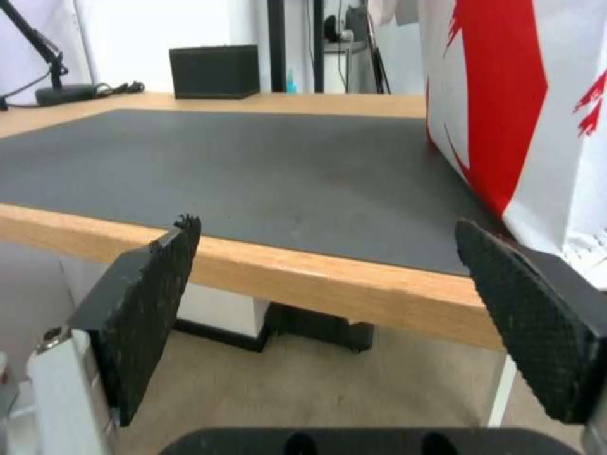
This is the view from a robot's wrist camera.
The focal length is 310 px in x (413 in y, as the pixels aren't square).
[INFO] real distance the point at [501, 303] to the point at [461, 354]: 126.1 centimetres.
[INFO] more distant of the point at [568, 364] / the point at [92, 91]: The point at [92, 91].
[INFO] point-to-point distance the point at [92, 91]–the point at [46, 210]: 63.4 centimetres.
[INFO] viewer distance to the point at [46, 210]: 34.6 centimetres.
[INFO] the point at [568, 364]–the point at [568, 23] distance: 18.7 centimetres.
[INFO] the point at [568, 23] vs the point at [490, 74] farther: The point at [490, 74].
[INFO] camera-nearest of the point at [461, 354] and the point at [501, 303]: The point at [501, 303].
